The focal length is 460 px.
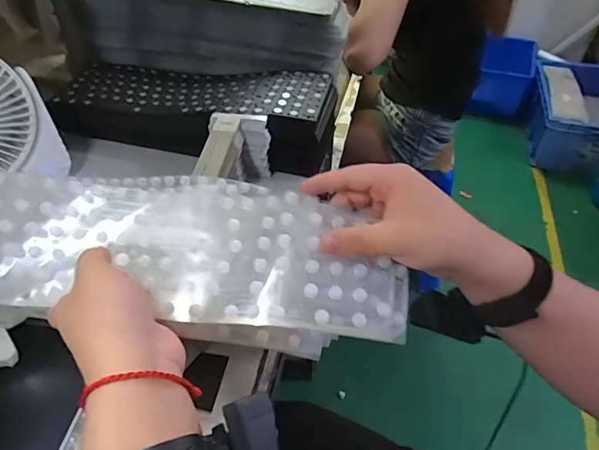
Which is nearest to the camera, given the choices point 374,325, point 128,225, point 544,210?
point 374,325

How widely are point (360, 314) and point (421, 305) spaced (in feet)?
0.262

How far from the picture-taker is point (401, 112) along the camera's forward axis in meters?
1.182

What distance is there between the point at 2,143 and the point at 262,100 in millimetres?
299

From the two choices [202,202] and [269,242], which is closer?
[269,242]

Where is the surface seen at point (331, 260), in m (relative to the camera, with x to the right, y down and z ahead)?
(0.025, 0.027, 0.358)

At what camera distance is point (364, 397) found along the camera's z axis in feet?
2.713

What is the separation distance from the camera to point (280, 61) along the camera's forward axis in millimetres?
712

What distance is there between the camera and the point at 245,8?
648 mm

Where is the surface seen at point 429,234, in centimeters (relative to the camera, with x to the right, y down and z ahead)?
(9.6, 0.7, 33.9)

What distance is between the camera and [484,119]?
2614mm

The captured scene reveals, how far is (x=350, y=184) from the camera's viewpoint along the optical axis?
0.368 meters

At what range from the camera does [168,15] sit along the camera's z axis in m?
0.686

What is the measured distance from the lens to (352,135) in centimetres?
113.6

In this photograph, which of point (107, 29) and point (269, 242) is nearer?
point (269, 242)

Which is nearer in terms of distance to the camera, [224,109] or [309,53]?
[224,109]

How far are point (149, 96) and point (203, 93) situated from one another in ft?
0.247

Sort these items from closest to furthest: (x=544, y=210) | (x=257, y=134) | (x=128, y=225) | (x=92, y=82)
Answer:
1. (x=128, y=225)
2. (x=257, y=134)
3. (x=92, y=82)
4. (x=544, y=210)

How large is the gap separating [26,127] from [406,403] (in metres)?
0.721

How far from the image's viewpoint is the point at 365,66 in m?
0.817

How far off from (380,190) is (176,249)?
179 millimetres

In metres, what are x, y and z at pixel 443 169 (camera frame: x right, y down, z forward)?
(0.407, -0.156, 1.299)

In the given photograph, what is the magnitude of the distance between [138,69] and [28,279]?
16.12 inches
